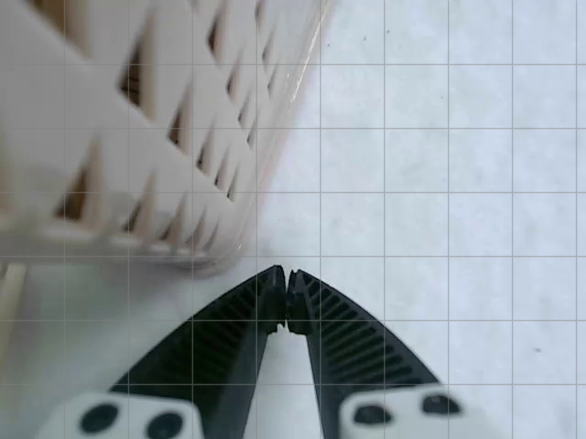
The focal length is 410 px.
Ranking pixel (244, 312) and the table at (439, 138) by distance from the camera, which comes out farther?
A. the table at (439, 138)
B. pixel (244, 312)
A.
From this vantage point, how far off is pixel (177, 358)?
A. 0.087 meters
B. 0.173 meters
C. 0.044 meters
A.
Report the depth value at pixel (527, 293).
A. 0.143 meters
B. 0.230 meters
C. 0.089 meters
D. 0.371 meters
A.
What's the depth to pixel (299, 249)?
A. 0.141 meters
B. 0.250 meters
A.
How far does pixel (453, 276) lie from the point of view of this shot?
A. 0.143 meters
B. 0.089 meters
A.
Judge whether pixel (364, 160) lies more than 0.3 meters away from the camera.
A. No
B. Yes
A.
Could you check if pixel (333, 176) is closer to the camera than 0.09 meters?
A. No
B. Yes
A.
